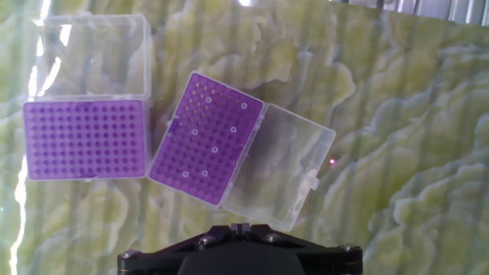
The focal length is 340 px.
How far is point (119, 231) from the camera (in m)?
0.411
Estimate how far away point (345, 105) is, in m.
0.400
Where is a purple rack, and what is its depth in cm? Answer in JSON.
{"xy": [216, 114], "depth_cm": 35.4}
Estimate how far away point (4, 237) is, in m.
0.409
